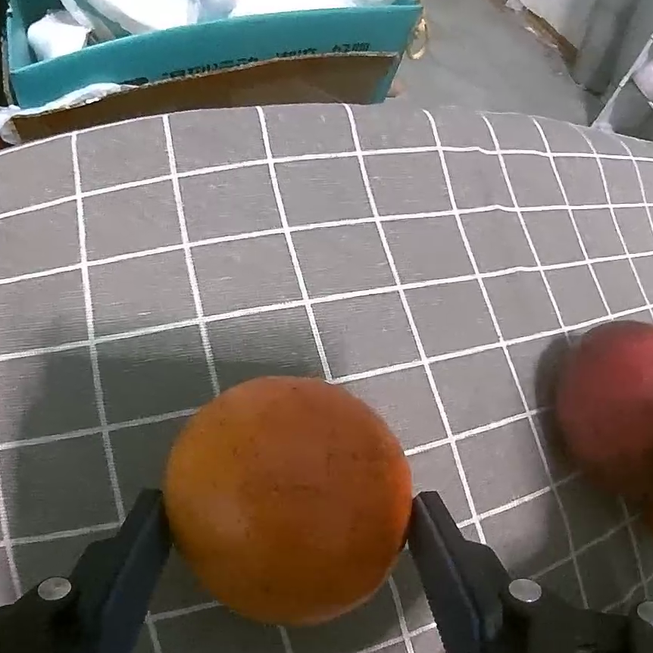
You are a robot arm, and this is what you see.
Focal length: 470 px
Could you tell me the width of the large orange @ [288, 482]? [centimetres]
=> 5.8
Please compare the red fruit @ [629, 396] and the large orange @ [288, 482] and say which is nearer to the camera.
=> large orange
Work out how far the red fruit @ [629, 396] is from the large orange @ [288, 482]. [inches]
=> 5.1
